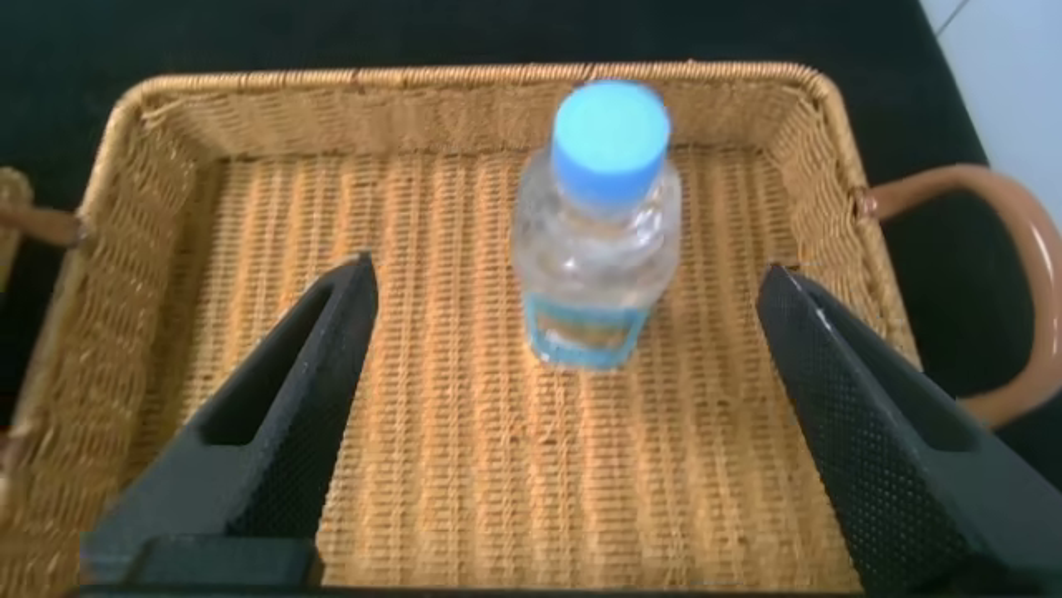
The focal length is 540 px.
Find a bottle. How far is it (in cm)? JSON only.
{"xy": [599, 196], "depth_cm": 15.1}
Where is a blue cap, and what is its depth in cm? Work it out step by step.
Pixel: (614, 123)
Endpoints: (596, 207), (621, 82)
Size in pixels = sqrt((621 - 596)^2 + (207 - 82)^2) = 127 px
Physical size ≈ 3.4 cm
Distance from the camera = focal length * physical size / size in pixels = 540 * 3.4 / 127 = 14.5 cm
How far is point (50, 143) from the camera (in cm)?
36.6
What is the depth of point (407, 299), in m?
0.322
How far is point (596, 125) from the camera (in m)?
0.142
